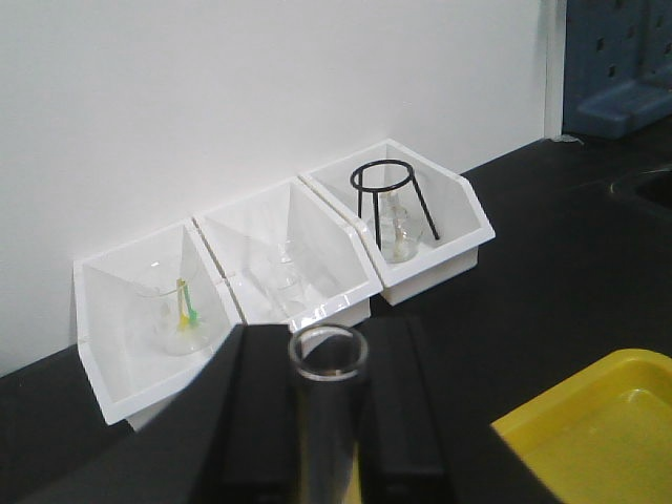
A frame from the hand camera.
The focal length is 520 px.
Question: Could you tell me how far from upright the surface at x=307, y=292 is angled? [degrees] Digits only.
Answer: 85

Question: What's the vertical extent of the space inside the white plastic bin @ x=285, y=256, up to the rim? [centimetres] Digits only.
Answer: 10

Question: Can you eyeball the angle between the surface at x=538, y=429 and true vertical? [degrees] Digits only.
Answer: 15

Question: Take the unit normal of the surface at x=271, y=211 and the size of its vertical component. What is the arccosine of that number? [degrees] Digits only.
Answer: 84

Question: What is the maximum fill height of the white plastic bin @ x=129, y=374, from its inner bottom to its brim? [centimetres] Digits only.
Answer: 11

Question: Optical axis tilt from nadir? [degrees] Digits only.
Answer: 55

